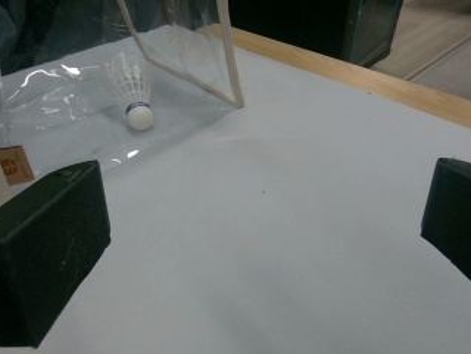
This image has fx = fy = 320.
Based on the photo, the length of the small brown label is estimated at 3 centimeters.
